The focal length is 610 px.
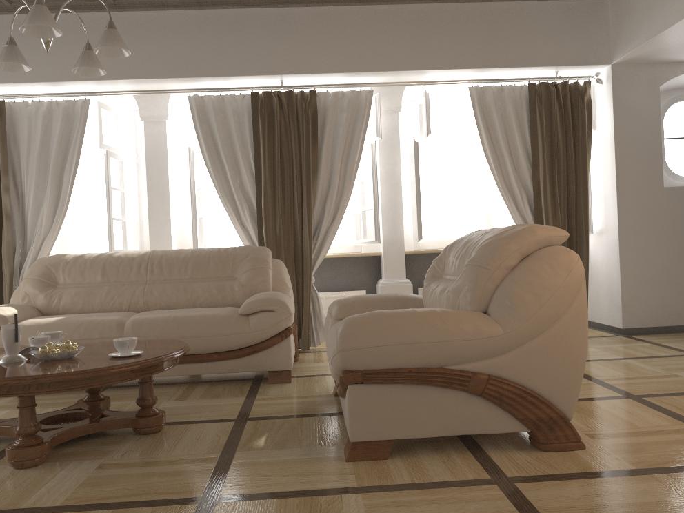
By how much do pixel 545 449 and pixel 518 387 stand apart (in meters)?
0.27

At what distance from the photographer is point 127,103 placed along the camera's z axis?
18.8 ft

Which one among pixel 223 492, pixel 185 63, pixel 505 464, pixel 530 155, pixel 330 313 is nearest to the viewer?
pixel 223 492

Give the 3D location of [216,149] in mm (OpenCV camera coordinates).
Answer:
(-1079, -913, 5239)

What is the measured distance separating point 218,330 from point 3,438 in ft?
4.27

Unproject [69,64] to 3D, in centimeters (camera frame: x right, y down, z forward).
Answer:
(-221, -156, 495)

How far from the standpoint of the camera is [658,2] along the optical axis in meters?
4.48

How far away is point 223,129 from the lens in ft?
17.1

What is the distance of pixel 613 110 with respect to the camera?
5.20 metres

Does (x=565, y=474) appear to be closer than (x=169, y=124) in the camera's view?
Yes

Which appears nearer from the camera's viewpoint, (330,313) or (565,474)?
(565,474)

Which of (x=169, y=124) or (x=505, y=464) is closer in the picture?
(x=505, y=464)

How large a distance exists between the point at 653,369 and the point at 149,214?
13.8 feet

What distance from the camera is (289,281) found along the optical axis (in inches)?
182

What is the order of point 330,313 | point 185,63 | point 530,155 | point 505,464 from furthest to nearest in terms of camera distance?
point 530,155 → point 185,63 → point 330,313 → point 505,464

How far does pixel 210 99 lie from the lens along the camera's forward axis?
517 cm

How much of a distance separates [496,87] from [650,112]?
1.30m

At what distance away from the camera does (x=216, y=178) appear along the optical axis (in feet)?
17.0

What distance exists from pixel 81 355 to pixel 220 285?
1.61 m

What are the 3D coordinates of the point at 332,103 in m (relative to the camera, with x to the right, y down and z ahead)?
(-0.09, -1.31, 5.24)

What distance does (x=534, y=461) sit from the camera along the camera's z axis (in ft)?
7.46

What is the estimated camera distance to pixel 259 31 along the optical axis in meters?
5.03

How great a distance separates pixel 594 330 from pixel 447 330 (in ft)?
12.3
